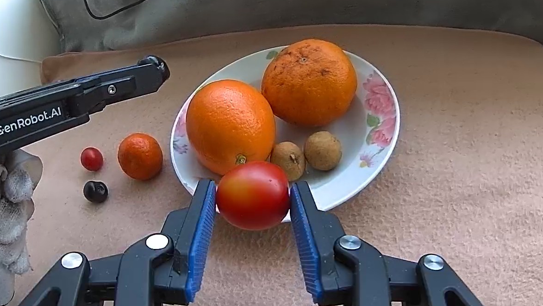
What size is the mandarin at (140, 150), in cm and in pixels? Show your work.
True size ≈ 4.2 cm
Edges: (140, 132), (140, 181)
Size in the image = 181 - 132 = 49 px
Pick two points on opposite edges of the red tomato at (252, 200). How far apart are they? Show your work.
True size ≈ 2.9 cm
Edges: (249, 162), (255, 230)
Size in the image = sqrt((255 - 249)^2 + (230 - 162)^2) = 68 px
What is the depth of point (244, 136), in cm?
17.8
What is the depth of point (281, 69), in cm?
20.7
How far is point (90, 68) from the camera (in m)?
0.442
